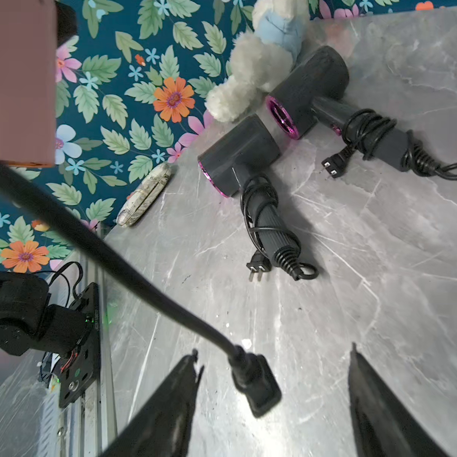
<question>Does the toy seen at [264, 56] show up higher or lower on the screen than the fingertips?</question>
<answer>higher</answer>
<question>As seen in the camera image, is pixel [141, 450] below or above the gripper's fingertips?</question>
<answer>below</answer>
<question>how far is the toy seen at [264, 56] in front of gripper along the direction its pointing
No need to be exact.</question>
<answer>about 40cm</answer>
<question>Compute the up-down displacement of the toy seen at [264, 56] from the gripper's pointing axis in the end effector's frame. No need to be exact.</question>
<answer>13cm up</answer>
